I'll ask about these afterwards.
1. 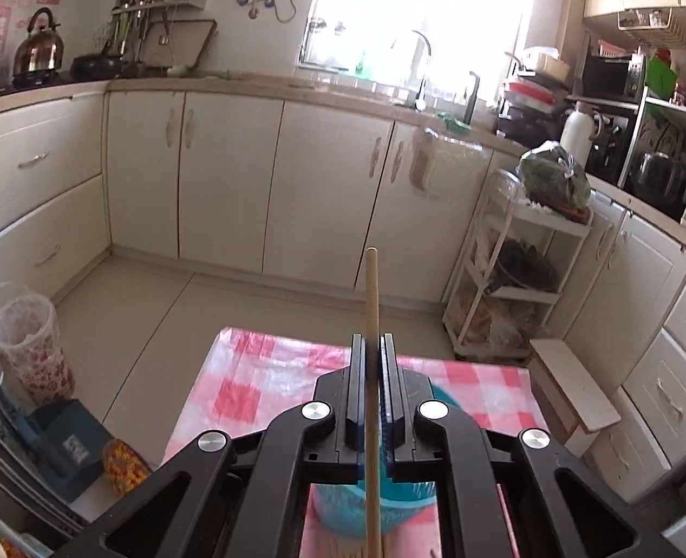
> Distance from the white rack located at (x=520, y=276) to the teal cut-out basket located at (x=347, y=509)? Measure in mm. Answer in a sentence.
The 3D distance between the teal cut-out basket located at (x=347, y=509) and the white rack located at (x=520, y=276) comes to 1078 millimetres.
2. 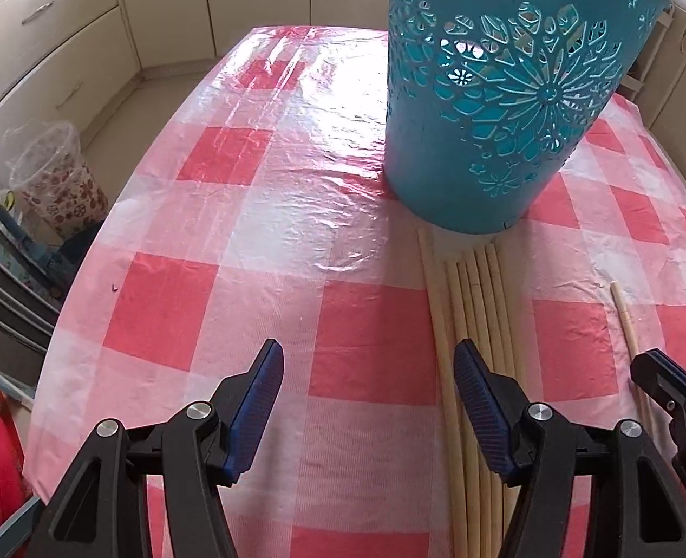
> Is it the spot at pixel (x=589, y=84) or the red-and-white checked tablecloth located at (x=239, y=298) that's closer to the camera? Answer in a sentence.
Looking at the spot at pixel (x=589, y=84) and the red-and-white checked tablecloth located at (x=239, y=298), what sits nearer the lens is the spot at pixel (x=589, y=84).
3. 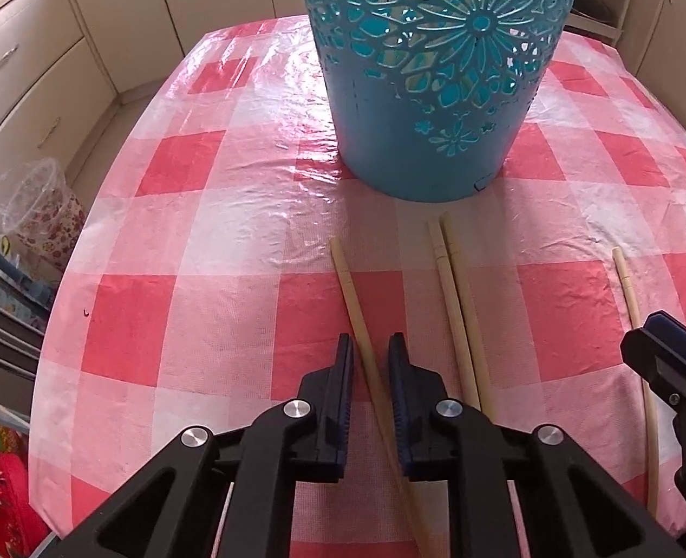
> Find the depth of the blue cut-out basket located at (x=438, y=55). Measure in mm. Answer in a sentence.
The range from the camera to the blue cut-out basket located at (x=438, y=55) is 86 millimetres.
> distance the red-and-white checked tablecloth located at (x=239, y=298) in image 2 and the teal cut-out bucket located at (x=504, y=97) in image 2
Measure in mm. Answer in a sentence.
A string stretched from the red-and-white checked tablecloth located at (x=239, y=298) in image 2 to the teal cut-out bucket located at (x=504, y=97) in image 2 would measure 144 millimetres.
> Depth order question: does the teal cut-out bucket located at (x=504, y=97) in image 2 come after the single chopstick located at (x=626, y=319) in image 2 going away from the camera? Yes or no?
No
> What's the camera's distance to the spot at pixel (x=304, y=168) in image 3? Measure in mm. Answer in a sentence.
The spot at pixel (x=304, y=168) in image 3 has a depth from the camera of 180 millimetres.
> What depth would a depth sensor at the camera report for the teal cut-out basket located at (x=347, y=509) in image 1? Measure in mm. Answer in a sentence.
The z-distance from the camera to the teal cut-out basket located at (x=347, y=509) in image 1 is 214 millimetres.
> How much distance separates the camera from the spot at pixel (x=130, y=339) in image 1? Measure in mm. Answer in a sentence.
The spot at pixel (x=130, y=339) in image 1 has a depth from the camera of 951 millimetres.
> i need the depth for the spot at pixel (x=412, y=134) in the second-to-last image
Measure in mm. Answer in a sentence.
The spot at pixel (x=412, y=134) in the second-to-last image appears at a camera distance of 144 millimetres.
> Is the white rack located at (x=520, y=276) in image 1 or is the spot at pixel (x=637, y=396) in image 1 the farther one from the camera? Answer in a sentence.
Seen from the camera, of the white rack located at (x=520, y=276) in image 1 and the spot at pixel (x=637, y=396) in image 1 the further one is the white rack located at (x=520, y=276) in image 1.
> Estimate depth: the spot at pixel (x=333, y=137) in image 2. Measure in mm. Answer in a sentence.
In camera coordinates, the spot at pixel (x=333, y=137) in image 2 has a depth of 214 millimetres.
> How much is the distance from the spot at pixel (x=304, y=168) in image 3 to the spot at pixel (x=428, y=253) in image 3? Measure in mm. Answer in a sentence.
In the real scene, the spot at pixel (x=304, y=168) in image 3 and the spot at pixel (x=428, y=253) in image 3 are separated by 85 millimetres, point to point.
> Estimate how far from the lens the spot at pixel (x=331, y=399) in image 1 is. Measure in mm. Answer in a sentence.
The distance between the lens and the spot at pixel (x=331, y=399) in image 1 is 89 millimetres.
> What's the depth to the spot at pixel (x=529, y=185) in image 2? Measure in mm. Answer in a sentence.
The spot at pixel (x=529, y=185) in image 2 appears at a camera distance of 140 millimetres.
